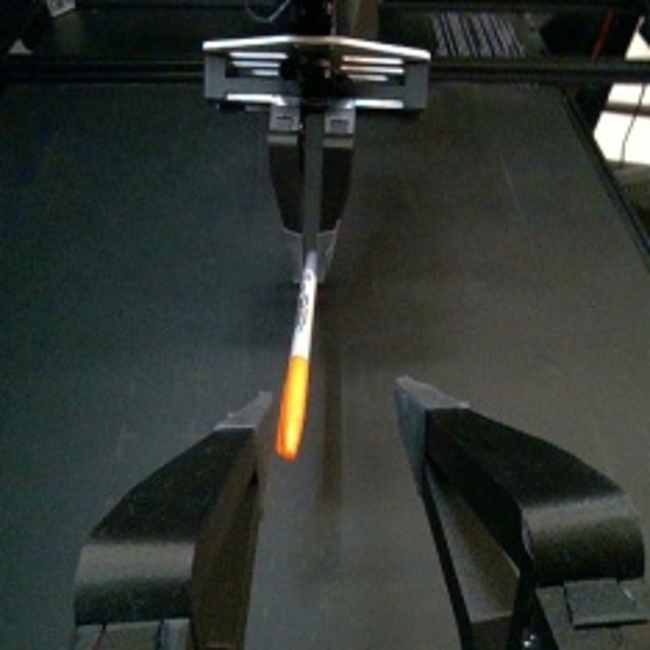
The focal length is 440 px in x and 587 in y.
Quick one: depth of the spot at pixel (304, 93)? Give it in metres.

It's about 0.282 metres away.

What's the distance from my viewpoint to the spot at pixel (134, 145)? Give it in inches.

It's 19.7 inches away.

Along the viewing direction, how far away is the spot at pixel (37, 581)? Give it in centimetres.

It's 27.2 centimetres away.

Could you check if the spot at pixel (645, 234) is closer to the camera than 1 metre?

yes

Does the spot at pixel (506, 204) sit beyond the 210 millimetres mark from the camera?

yes

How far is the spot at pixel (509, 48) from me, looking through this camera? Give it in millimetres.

665 millimetres.

